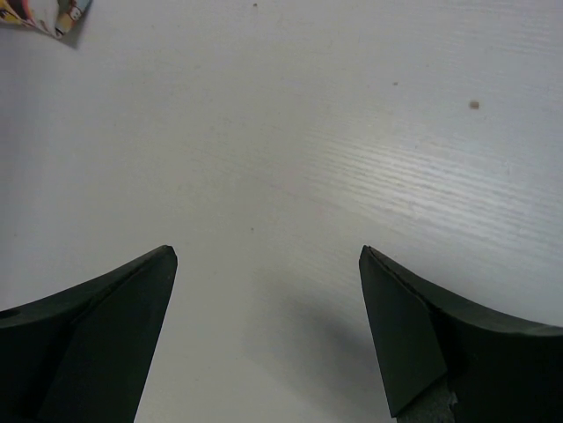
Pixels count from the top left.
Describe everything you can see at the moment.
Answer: I see a mostly bare, pale surface with a few dark specks and a soft patch of shadow near the bottom. My two black fingers come in from the lower left and lower right. Part of a colourful, printed-looking item is cut off at the top left corner.
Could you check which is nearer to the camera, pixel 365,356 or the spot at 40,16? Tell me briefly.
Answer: Pixel 365,356, by the look of it.
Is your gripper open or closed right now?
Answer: It's open.
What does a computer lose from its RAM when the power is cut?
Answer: Any data that hasn't been saved.
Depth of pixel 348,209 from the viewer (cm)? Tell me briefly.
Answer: 25.7 cm from the camera.
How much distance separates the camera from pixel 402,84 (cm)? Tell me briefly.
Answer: The camera is 24.7 cm from pixel 402,84.
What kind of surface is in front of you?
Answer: It's a plain, pale, flat surface with a few small dark specks on it.
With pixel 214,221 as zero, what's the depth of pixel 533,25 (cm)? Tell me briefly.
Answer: That's about -9.2 cm.
